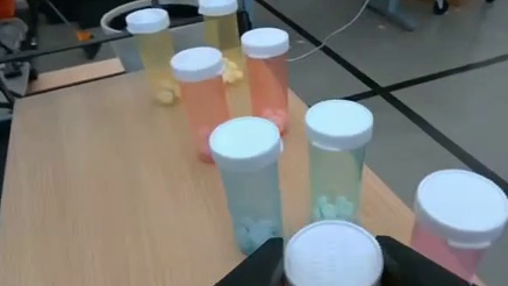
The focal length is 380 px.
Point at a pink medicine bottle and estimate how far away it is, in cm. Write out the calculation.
Position in the image: (264, 41)
Edges: (249, 80), (286, 80)
Size in the image = 286 - 249 = 37 px
Physical size ~ 2.2 cm
Distance = focal length * physical size / size in the image = 380 * 2.2 / 37 = 22.6 cm
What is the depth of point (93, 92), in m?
0.296
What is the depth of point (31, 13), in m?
3.043
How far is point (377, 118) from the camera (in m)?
2.022
